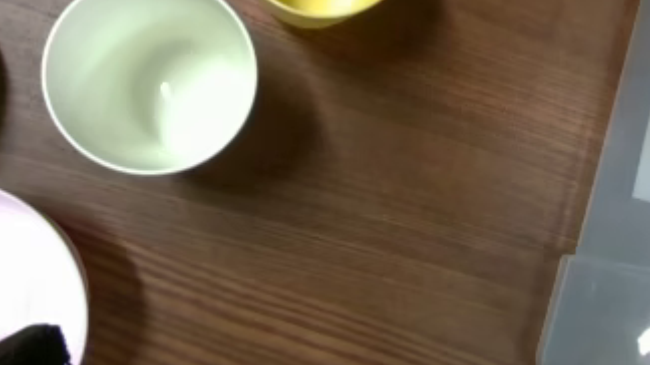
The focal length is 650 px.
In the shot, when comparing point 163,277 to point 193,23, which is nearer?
point 193,23

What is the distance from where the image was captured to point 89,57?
276 mm

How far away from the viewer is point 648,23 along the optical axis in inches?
13.34

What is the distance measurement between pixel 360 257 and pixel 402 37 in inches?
4.61

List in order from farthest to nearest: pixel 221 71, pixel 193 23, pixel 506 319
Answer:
pixel 506 319 → pixel 221 71 → pixel 193 23

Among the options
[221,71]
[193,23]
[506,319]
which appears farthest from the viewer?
[506,319]

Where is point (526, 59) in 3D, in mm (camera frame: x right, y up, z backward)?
(110, 67, -342)

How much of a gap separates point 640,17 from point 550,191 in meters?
0.111

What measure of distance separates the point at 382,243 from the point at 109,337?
5.56 inches

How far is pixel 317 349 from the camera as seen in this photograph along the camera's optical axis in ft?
1.120

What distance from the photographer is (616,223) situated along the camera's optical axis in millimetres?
332

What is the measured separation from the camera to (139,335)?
335 mm

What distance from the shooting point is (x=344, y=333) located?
342mm

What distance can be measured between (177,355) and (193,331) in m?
0.014

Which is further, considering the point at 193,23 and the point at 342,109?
the point at 342,109

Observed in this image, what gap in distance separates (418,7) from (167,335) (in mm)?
210

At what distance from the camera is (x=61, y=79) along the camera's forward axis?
255mm

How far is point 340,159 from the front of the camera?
338 millimetres

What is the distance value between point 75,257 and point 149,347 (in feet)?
0.223

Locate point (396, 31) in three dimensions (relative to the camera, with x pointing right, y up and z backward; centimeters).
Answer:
(3.8, 8.0, -33.6)

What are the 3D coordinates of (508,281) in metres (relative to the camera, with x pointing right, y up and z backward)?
(0.099, -0.053, -0.346)

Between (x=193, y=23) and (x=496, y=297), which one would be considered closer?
(x=193, y=23)

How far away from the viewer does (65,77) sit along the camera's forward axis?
0.850ft
